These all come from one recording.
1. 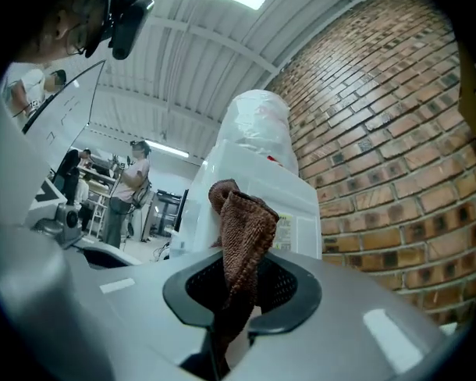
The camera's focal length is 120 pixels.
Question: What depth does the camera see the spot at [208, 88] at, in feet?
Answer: 5.4

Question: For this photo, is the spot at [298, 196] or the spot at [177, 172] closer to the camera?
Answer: spot at [298, 196]

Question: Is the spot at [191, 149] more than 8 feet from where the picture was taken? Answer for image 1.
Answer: yep

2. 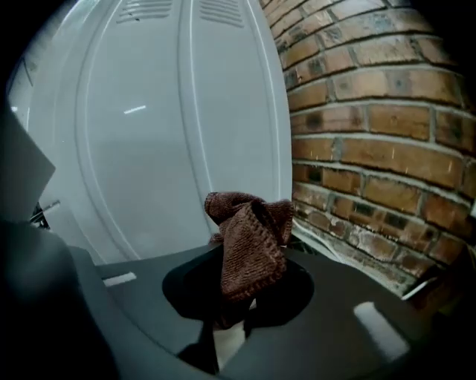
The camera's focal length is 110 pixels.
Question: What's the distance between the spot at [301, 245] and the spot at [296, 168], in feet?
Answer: 0.8

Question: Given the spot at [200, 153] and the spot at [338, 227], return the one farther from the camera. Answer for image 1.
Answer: spot at [200, 153]

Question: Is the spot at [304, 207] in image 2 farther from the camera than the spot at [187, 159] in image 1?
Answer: nope

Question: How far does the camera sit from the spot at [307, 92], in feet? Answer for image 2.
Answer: 0.6

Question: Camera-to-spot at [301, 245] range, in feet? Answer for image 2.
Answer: 1.0

